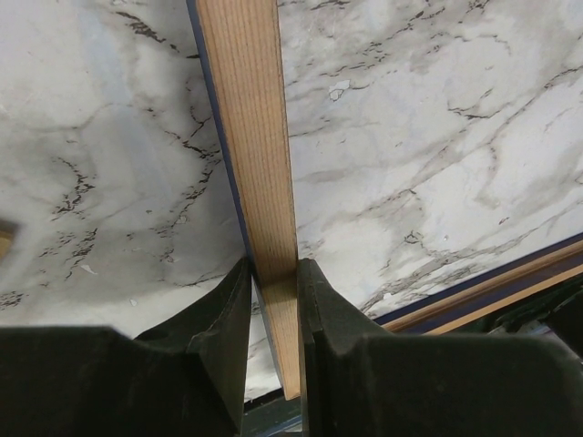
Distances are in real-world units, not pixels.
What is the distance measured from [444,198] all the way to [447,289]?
0.334 ft

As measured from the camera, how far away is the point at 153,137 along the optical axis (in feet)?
0.326

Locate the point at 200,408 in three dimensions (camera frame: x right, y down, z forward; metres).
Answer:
(-0.017, 0.034, 0.064)

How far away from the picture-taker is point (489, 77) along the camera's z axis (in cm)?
13.2

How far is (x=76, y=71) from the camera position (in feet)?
0.269

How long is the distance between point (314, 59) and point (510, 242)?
20.5cm

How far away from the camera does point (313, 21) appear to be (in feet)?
0.310

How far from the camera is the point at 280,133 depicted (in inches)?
4.01

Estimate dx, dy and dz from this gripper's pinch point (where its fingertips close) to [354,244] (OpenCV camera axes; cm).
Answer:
(3.6, -0.8, 2.2)

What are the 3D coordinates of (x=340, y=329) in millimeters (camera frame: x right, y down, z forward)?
(10, 23, 77)

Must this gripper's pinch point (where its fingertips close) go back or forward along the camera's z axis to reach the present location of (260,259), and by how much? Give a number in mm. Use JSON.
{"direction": "back", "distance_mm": 19}

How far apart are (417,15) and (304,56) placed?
0.037 metres

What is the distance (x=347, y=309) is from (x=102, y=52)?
3.34 inches

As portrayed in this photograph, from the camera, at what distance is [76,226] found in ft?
0.357

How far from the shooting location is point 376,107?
122mm

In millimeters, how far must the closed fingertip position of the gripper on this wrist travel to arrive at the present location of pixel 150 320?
60

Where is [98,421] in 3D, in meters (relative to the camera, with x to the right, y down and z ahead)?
(-0.020, 0.020, 0.036)

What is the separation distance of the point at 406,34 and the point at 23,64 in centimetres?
10.1

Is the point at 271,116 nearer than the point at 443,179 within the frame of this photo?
Yes

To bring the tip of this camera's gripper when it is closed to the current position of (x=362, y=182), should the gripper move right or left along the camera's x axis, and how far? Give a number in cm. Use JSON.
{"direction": "right", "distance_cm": 3.4}

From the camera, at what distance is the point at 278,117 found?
9.9 cm

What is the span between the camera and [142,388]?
4.6 cm

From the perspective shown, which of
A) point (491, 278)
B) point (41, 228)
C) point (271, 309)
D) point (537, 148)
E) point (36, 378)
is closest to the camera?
point (36, 378)

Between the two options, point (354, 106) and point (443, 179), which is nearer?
point (354, 106)

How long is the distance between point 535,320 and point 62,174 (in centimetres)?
42.2

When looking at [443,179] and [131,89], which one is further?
[443,179]

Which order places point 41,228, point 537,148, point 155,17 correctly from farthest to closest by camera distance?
point 537,148, point 41,228, point 155,17
